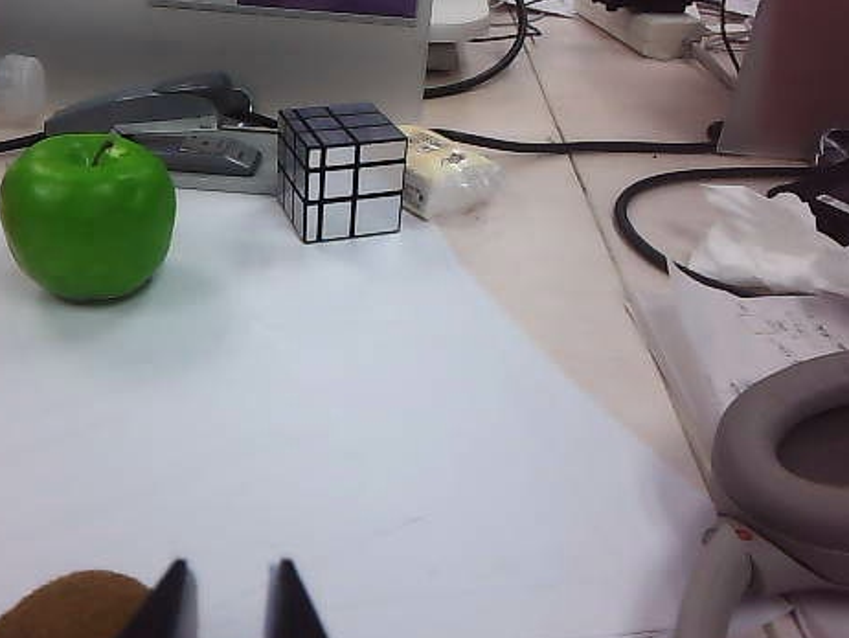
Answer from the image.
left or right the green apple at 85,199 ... Left.
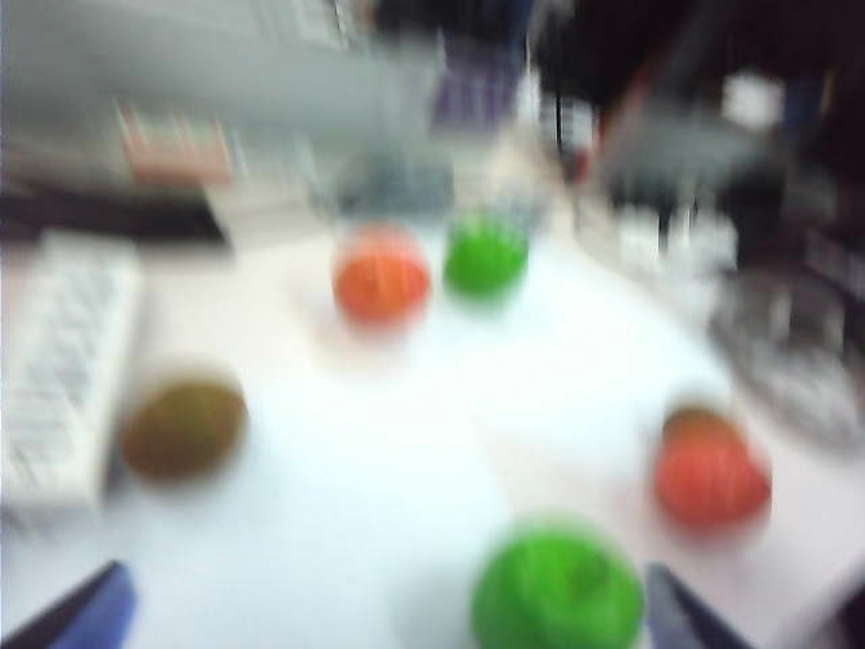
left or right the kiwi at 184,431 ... Left.
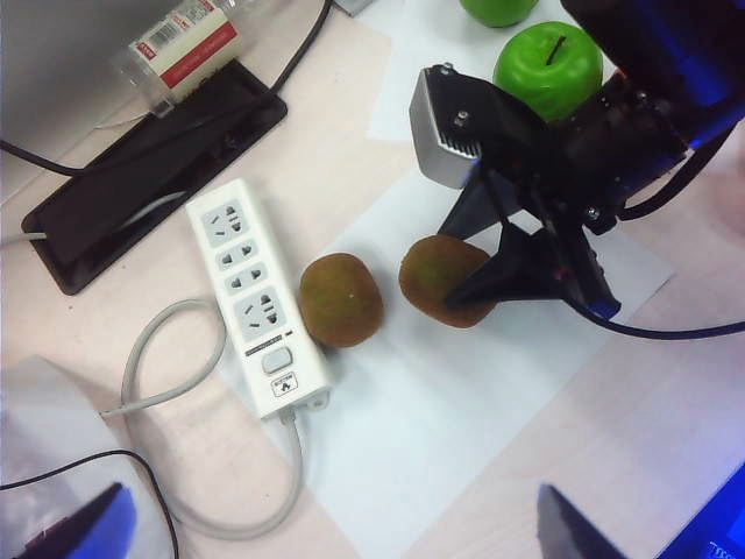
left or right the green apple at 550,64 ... Right.
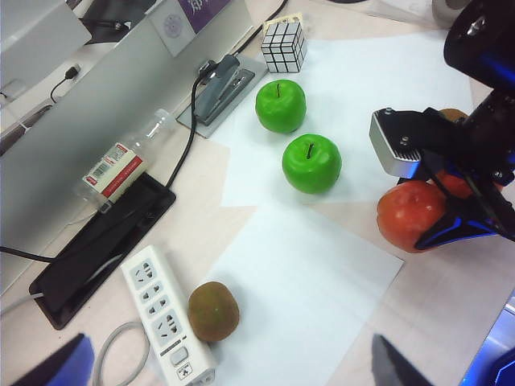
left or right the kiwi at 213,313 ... Left.
